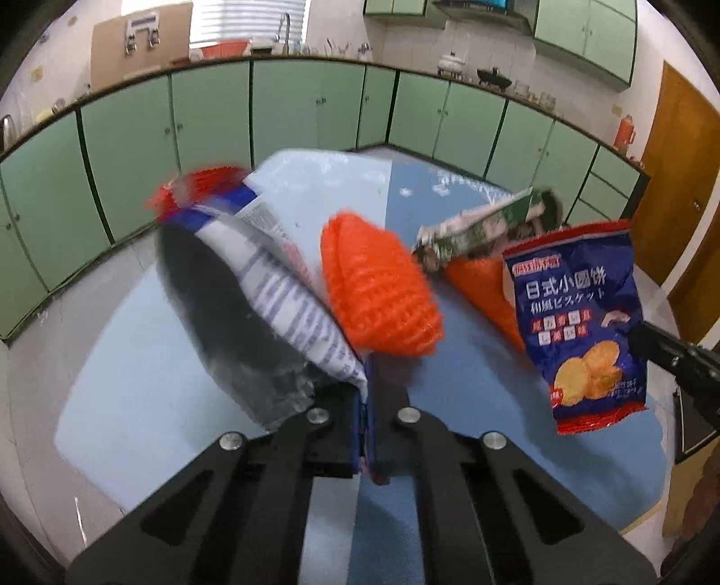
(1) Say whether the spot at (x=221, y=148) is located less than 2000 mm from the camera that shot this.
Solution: Yep.
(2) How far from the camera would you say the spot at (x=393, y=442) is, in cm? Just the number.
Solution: 7.0
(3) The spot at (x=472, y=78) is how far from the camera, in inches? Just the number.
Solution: 65.2
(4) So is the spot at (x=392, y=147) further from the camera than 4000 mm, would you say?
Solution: Nope.
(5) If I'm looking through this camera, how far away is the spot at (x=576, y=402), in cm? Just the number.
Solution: 12.5
